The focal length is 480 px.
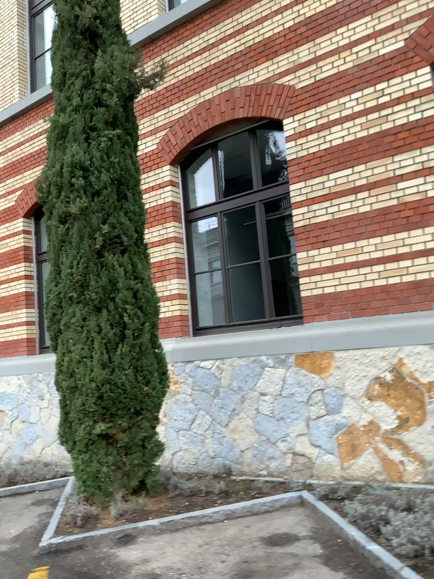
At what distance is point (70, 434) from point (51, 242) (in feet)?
6.08

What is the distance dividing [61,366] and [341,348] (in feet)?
8.91

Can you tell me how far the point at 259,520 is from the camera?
13.2 ft

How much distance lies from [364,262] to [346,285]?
30 centimetres

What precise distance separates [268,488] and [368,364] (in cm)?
153

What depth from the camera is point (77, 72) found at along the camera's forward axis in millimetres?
4793

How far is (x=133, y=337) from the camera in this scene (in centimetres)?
459

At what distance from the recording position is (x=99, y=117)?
15.6 feet

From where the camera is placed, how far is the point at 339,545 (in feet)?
11.1

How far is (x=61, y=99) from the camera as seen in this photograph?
488 centimetres

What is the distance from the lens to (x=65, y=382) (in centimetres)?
455

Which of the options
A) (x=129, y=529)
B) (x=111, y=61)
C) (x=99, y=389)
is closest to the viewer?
(x=129, y=529)

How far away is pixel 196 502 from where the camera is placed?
4562 mm

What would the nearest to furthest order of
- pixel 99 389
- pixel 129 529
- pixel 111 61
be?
pixel 129 529 → pixel 99 389 → pixel 111 61

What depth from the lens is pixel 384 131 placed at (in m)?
4.81

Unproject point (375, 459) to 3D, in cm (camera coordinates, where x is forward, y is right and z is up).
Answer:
(445, 148, -163)

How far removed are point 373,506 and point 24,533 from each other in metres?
3.04

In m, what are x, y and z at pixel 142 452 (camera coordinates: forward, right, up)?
(4.65, -0.71, -1.64)

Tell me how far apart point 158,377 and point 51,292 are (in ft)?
4.47

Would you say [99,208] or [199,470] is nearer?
[99,208]

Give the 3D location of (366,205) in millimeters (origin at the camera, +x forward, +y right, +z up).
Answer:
(4891, 1531, 789)

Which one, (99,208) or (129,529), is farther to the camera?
(99,208)
